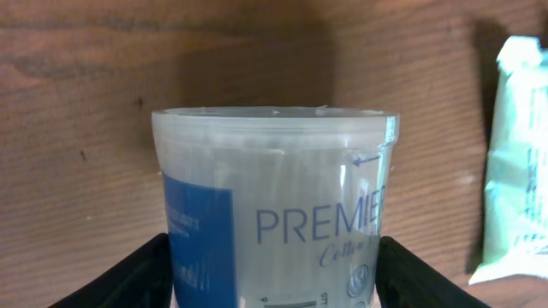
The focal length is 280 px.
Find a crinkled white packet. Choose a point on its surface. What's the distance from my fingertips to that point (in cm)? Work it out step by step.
Where the fingertips would meet: at (273, 252), depth: about 9.5 cm
Crinkled white packet: at (516, 183), depth: about 15.0 cm
Ahead = object depth - fingertip depth = 15.0 - 9.5 = 5.5 cm
Right of the fingertips: about 13.2 cm
Down from the fingertips: about -1.8 cm
Distance = sqrt(ahead^2 + right^2 + down^2) = sqrt(5.5^2 + 13.2^2 + (-1.8)^2) = 14.4 cm
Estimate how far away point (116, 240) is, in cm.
14.0
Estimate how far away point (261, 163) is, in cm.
6.4
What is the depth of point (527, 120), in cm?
14.3
